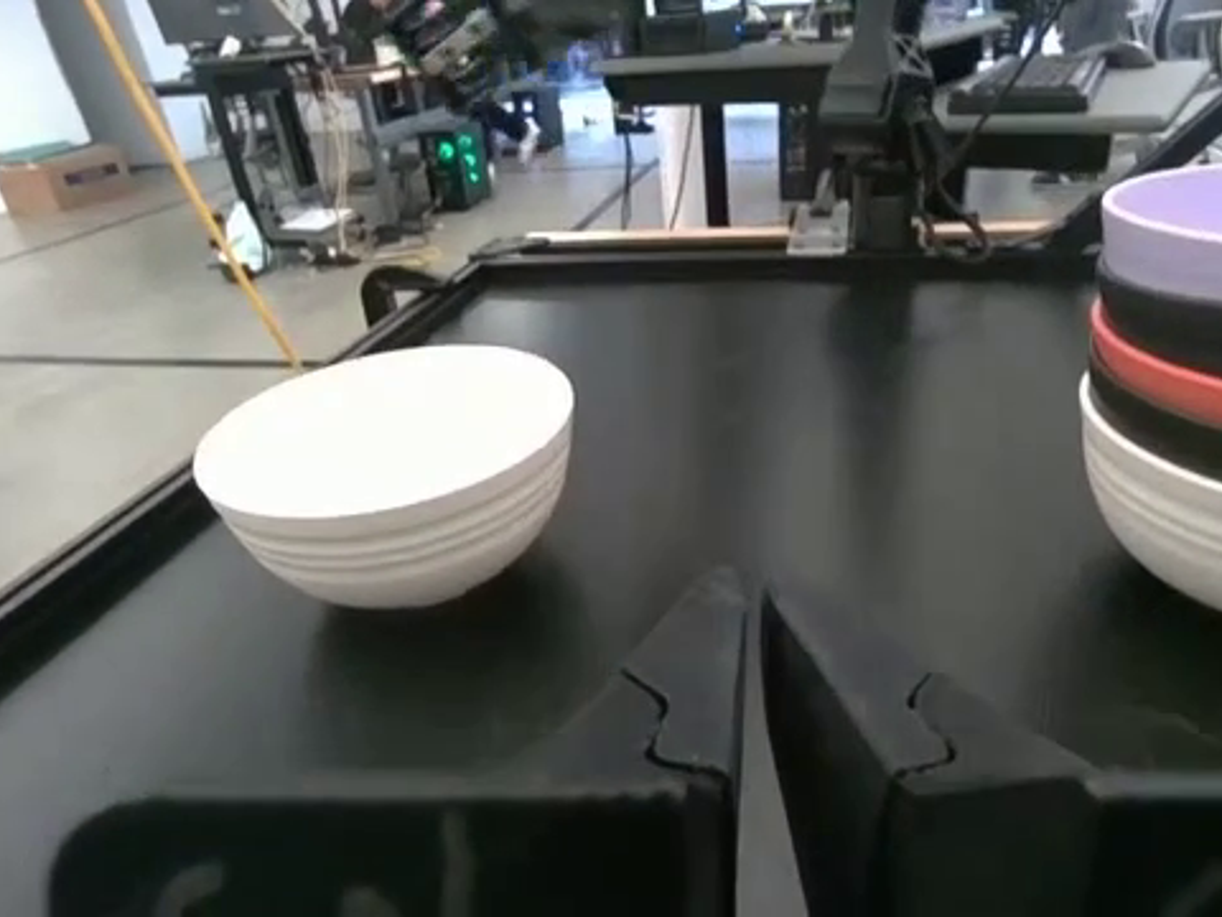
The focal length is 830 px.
Seen from the camera, the white bowl lies at a depth of 40 cm.
Measured across, the white bowl comes to 13 cm.
